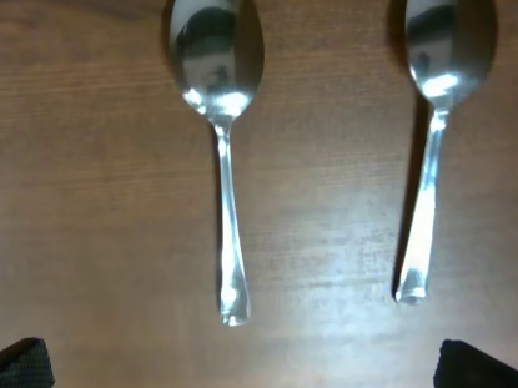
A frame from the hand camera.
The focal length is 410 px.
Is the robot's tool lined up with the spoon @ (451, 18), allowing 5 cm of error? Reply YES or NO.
NO
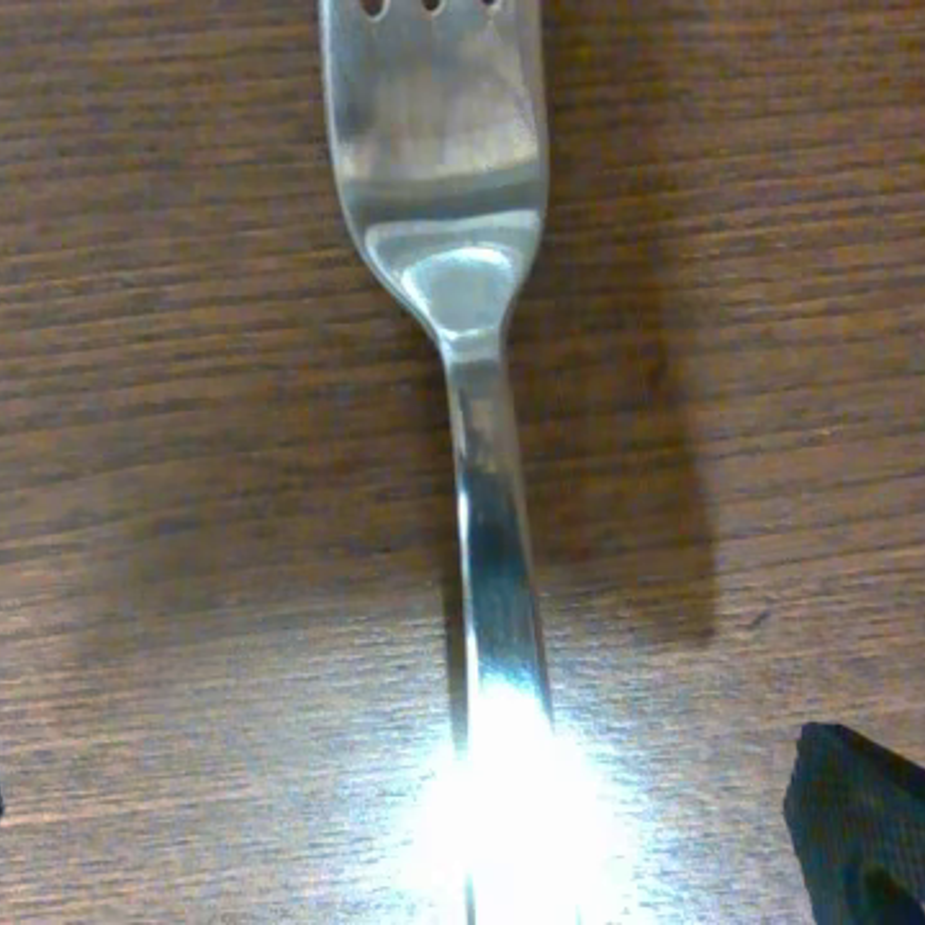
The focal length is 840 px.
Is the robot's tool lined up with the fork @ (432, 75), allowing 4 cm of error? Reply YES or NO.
NO
